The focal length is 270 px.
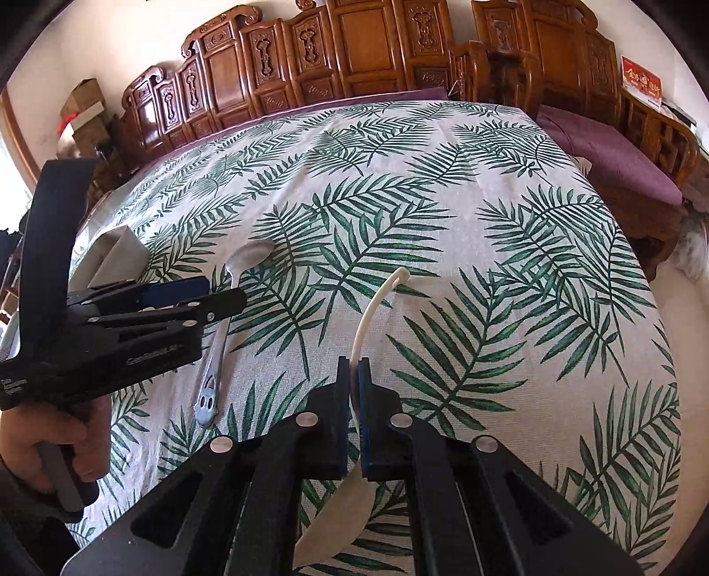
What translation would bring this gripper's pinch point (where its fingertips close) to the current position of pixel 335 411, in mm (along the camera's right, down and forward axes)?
(-7, 0, -46)

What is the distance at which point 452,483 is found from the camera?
0.161ft

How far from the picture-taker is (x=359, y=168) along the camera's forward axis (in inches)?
10.78

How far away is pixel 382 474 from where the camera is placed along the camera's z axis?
6.2cm

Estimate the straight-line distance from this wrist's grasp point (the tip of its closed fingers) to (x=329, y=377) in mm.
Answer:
24

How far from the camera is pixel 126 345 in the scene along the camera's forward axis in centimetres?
8.3

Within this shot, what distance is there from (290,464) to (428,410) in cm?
8.9

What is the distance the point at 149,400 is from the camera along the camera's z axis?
156 mm

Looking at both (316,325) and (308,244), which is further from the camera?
(308,244)

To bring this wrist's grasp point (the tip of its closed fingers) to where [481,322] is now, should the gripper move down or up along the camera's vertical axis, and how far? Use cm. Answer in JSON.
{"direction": "up", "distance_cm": 2.3}

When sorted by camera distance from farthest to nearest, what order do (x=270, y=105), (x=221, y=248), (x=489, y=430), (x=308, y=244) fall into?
(x=270, y=105), (x=221, y=248), (x=308, y=244), (x=489, y=430)

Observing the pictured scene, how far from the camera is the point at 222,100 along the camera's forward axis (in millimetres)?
986

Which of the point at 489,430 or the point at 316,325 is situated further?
the point at 316,325

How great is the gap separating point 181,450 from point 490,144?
43.3cm

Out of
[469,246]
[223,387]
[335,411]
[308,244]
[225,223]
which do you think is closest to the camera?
[335,411]

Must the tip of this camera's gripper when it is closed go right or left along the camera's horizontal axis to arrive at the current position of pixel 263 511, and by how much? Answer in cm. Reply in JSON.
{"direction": "left", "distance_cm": 1.9}

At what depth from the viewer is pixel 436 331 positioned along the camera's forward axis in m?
0.151

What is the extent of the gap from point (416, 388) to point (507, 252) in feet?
0.387

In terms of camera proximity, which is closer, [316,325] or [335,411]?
[335,411]

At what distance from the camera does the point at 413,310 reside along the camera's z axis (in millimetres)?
162

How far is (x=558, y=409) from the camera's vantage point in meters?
0.107

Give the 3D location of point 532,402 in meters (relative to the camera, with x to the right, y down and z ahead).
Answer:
(0.095, 0.055, 0.114)

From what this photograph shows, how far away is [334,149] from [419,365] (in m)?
0.297

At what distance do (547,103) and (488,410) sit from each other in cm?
116.5

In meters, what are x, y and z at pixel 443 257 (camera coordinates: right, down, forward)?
(0.063, -0.029, 0.180)

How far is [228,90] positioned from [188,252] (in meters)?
1.274

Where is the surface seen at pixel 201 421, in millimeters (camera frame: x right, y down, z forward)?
(-96, 77, 141)
